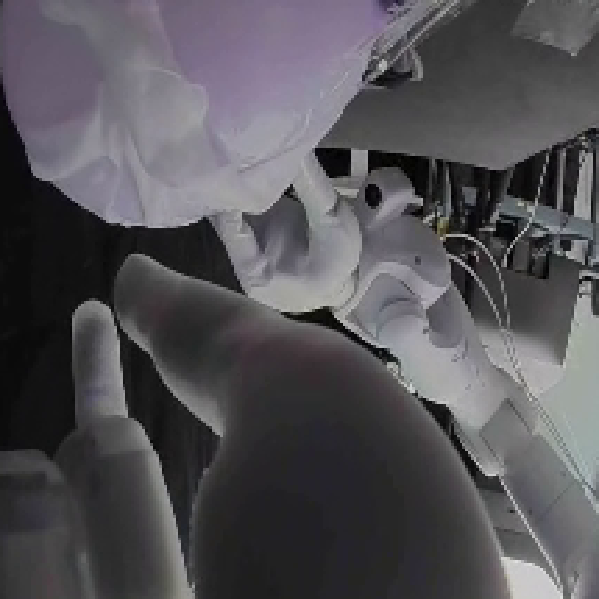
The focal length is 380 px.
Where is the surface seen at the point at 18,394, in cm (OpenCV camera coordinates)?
(-57.7, 13.5, 61.3)

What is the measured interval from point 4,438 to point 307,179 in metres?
0.714

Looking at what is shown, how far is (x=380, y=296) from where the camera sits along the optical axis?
0.380 m

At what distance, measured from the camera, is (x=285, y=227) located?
322 millimetres

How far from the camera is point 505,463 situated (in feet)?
1.705

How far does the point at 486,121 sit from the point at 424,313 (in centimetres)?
26.7

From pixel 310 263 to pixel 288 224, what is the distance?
3.2cm

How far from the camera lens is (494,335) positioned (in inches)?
55.86

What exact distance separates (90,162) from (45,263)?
70.1 cm

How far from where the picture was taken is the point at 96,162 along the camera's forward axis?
0.474 ft

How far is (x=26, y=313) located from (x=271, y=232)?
2.015 feet

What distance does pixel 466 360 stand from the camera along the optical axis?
1.460 feet

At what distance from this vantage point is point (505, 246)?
1.418 metres

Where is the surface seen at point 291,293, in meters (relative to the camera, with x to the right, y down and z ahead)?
(-0.007, -0.004, 0.335)

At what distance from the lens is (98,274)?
2.858 ft

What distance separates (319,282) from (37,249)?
2.110ft

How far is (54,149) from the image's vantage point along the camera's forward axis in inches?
5.43

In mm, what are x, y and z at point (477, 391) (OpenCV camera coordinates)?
(244, 85, 488)
